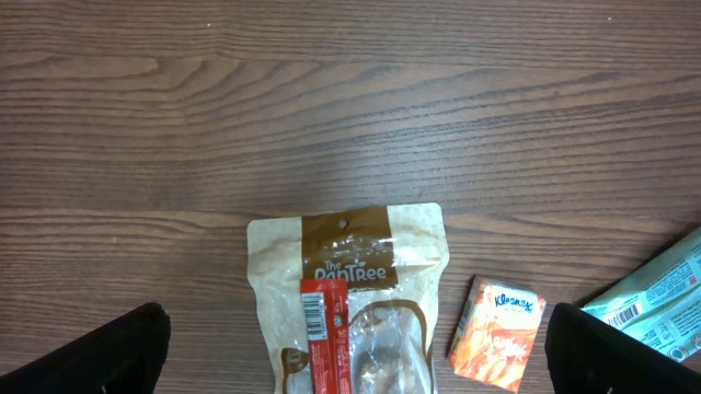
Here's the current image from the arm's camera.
**What's the sideways correction so the jaws line up with the barcode strip seen at (312, 299)?**
left 1.1 inches

**Would the gripper still be short of the barcode strip seen at (312, 299) after advancing 11 inches in the direction it points?**
nope

